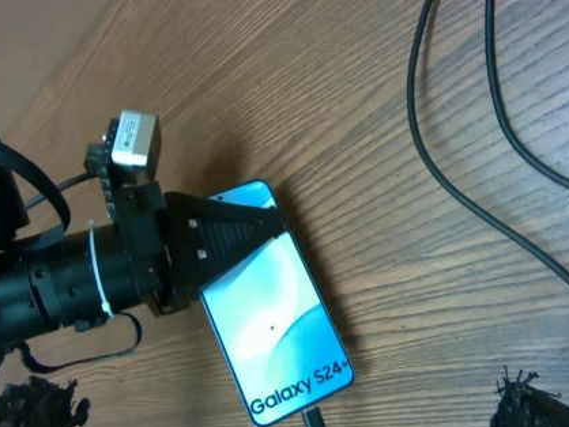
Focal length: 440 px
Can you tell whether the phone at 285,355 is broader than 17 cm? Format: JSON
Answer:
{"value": false}
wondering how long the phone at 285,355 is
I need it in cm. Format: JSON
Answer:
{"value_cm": 10.5}
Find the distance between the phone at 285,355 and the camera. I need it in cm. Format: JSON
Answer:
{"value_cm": 29.3}
